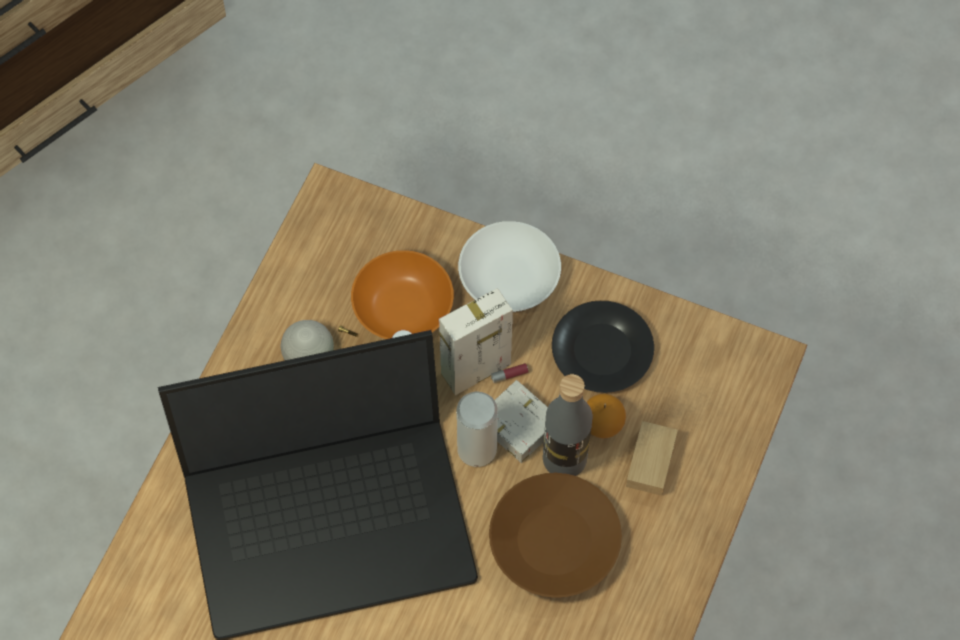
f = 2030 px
**Question:** How far away does the box located at [520, 421] sit from the point where this was shot in meters?
**Answer:** roughly 2.72 m

**Question:** How much distance separates the camera from the plate located at [603, 345] in meters?
**Answer:** roughly 2.80 m

**Question:** Between the plate located at [603, 345] and the box located at [520, 421], how far is it in meters?
**Answer:** roughly 0.17 m

